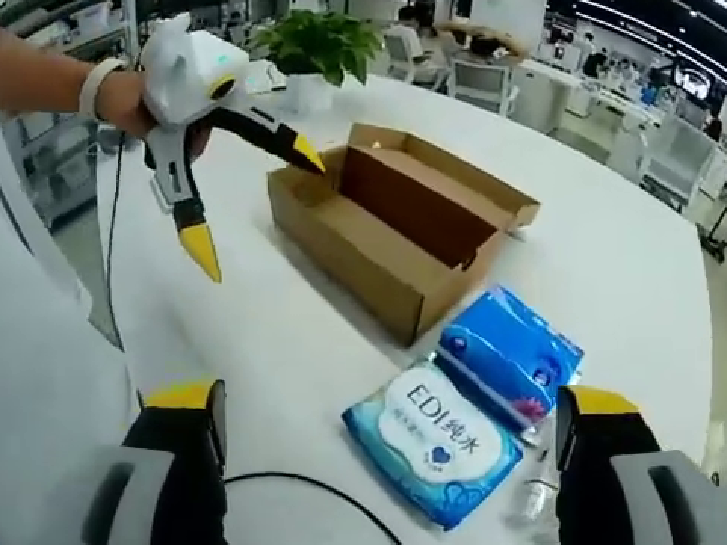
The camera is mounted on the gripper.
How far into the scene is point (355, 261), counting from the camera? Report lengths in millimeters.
About 344 mm from the camera.
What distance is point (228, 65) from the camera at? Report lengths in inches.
7 in, roughly.
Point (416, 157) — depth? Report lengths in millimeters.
Roughly 583 mm from the viewpoint.
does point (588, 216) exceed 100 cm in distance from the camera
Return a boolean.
false
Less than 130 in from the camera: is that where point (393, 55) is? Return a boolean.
true
